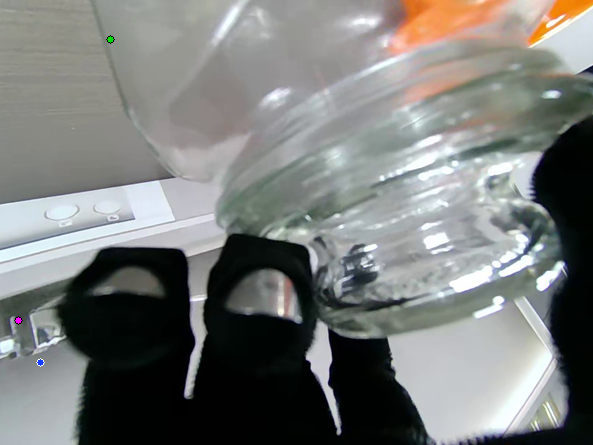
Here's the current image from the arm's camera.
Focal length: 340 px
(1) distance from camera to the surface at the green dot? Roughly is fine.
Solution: Looking through the camera, the surface at the green dot is about 19 cm away.
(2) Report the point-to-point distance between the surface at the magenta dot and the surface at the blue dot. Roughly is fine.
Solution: From the surface at the magenta dot to the surface at the blue dot it is 4 cm.
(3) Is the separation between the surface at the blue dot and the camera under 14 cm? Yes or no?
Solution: No
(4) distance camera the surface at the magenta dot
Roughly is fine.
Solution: Along the camera's viewing axis, the surface at the magenta dot is 28 cm out.
